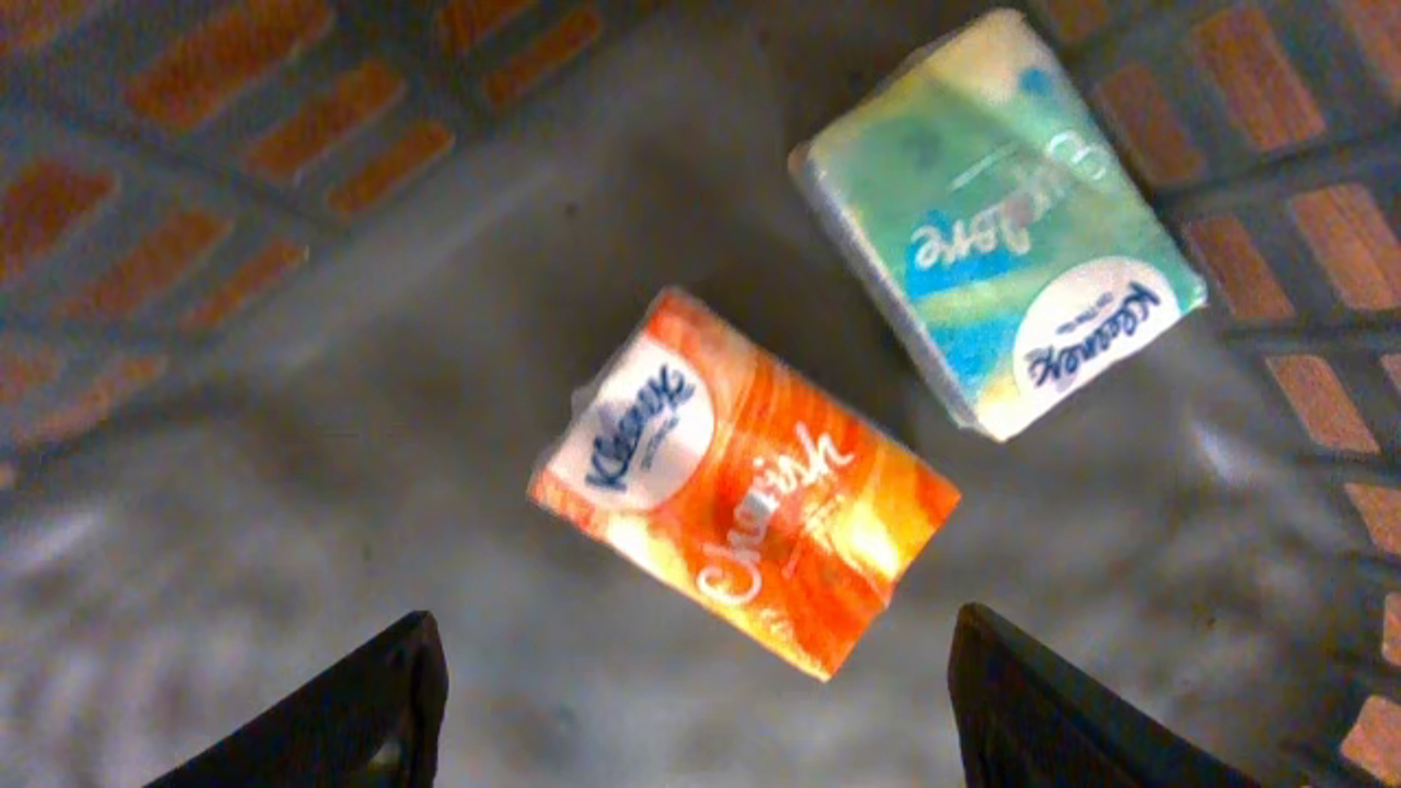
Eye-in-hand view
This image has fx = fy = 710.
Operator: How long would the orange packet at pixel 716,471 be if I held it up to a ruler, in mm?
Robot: 72
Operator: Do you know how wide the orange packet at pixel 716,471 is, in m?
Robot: 0.047
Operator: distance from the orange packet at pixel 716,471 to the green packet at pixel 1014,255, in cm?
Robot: 7.3
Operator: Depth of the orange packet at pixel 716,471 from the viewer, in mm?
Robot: 137
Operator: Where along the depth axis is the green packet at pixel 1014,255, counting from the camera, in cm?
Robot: 14.0
